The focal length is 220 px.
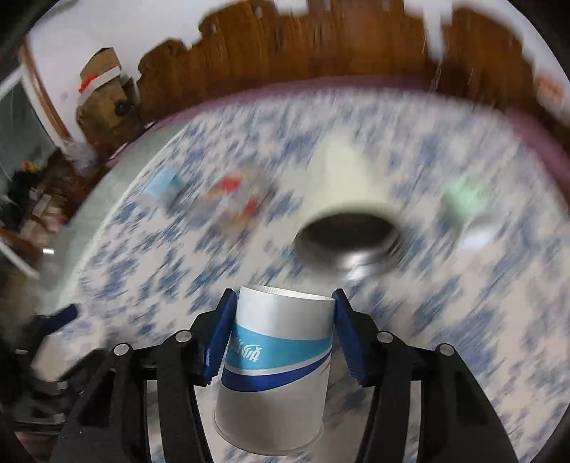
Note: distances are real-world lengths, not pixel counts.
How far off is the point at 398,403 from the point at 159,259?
1.008ft

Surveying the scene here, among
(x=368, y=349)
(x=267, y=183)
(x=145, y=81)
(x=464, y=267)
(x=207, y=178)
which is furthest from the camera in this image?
(x=145, y=81)

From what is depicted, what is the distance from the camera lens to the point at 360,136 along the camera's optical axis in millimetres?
336

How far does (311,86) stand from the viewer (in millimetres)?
930

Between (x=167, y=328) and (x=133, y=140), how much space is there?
1673mm

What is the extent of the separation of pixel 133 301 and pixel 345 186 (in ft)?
0.95

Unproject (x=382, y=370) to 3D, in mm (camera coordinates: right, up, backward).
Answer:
(34, -45, -60)

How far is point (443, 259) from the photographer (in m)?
0.18

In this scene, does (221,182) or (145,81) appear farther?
(145,81)

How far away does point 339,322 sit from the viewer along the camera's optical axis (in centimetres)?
10.6

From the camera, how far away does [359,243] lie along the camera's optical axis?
0.649 ft

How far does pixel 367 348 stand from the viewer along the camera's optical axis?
72mm

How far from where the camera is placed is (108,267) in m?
0.29

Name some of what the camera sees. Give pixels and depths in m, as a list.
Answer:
- green cup (463,199): 0.160 m

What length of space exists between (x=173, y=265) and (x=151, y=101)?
1868 millimetres

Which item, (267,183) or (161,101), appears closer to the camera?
(267,183)

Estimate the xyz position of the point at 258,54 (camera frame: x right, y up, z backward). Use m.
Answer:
(-0.151, 1.081, -0.929)

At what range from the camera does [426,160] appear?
270 millimetres
